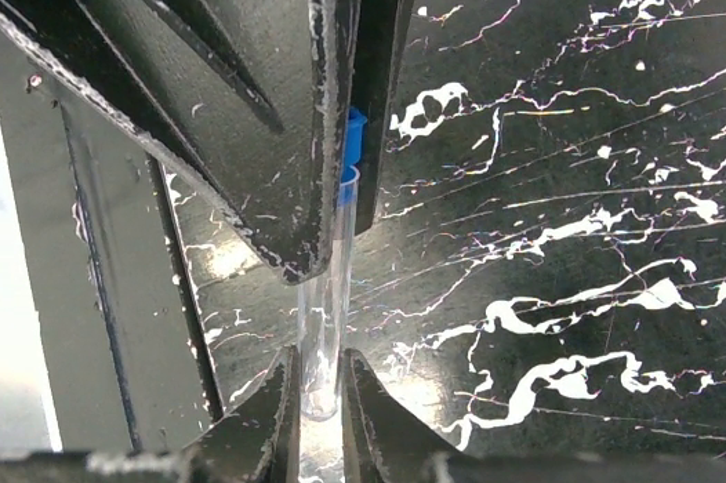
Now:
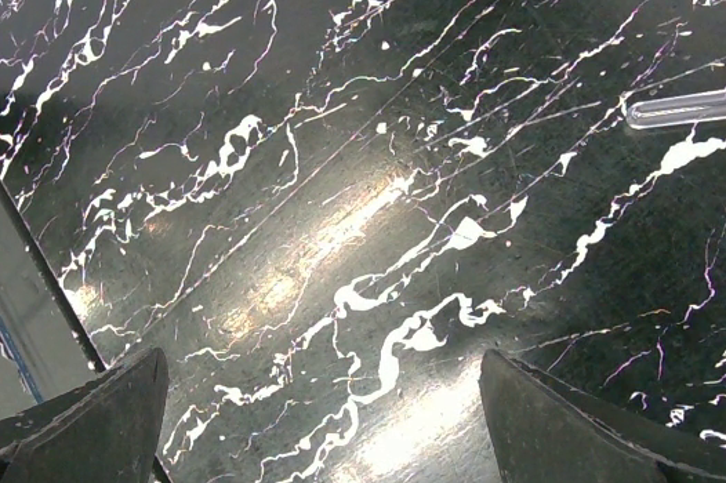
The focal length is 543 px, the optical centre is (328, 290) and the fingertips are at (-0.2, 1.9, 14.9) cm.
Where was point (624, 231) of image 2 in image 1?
out of view
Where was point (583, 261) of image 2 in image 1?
out of view
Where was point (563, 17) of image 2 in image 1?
out of view
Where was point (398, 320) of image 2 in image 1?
[550, 356]
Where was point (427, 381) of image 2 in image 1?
[559, 428]
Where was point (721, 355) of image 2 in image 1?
out of view
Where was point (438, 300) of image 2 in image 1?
[603, 351]
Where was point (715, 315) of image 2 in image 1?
out of view
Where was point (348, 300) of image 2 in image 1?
[502, 316]
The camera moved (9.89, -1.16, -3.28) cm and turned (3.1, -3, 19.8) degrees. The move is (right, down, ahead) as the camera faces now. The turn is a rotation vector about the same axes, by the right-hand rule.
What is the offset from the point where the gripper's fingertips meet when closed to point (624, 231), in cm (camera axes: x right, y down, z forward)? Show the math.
Match in image 1: out of view, so can't triangulate
Depth by eye ~ 26.5 cm
Right of the camera ~ 14.6 cm
Down from the camera ~ -2.9 cm
Offset = (right, down, depth) - fingertips = (14.6, -2.9, 26.5) - (-0.2, 1.9, 14.9) = (14.8, -4.8, 11.6) cm
Between the fingers? no
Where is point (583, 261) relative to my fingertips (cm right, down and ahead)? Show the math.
Match in image 1: out of view, so can't triangulate
Depth by eye ~ 27.2 cm
Right of the camera = (x - centre x) * depth / focal length = (583 - 328) * 27.2 / 543 = 12.8 cm
Down from the camera = (y - centre y) * depth / focal length = (261 - 290) * 27.2 / 543 = -1.5 cm
Offset = (right, down, depth) - fingertips = (12.8, -1.5, 27.2) - (-0.2, 1.9, 14.9) = (13.0, -3.4, 12.3) cm
Between the fingers? no
